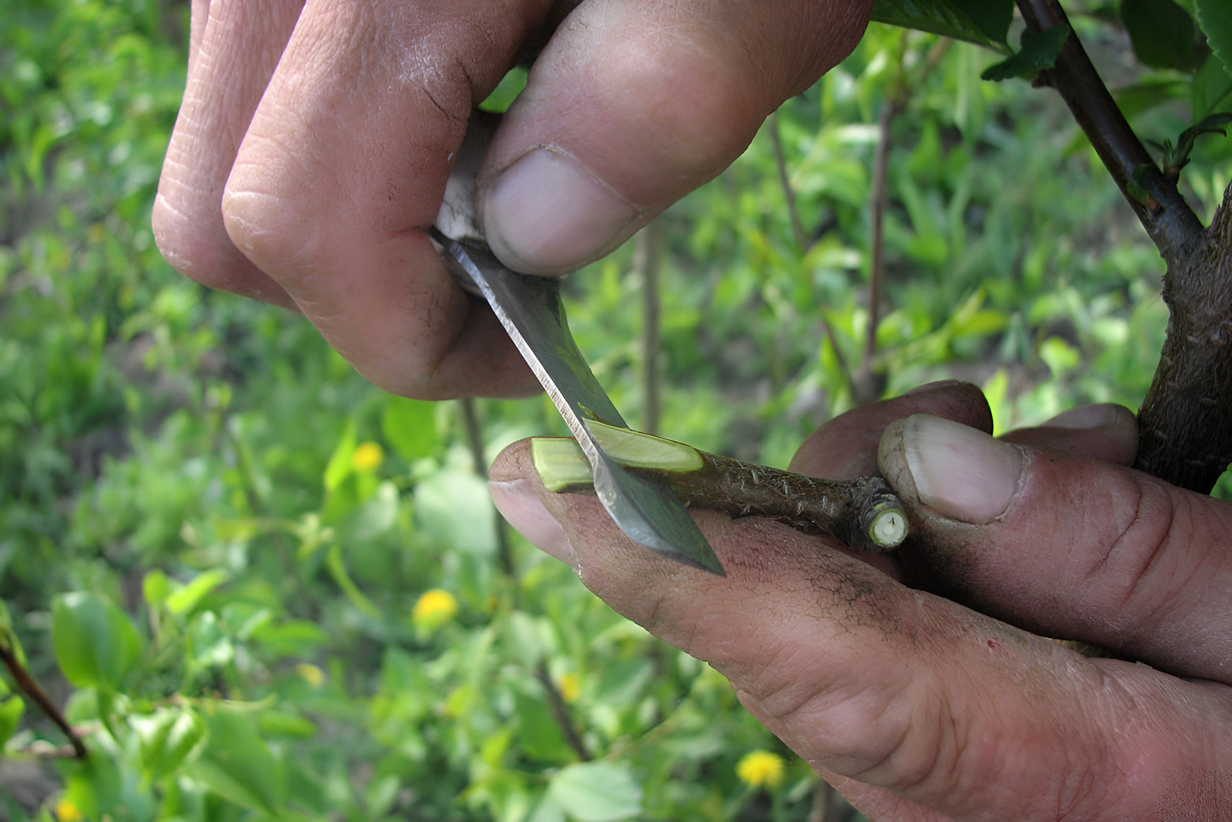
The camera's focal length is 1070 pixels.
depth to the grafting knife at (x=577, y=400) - 12.5 centimetres
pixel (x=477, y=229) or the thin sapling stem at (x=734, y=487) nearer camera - the thin sapling stem at (x=734, y=487)
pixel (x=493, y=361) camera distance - 16.9 centimetres
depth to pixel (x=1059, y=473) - 13.4 centimetres
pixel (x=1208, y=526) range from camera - 13.0 centimetres
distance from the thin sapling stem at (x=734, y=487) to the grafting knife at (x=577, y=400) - 2.1 centimetres
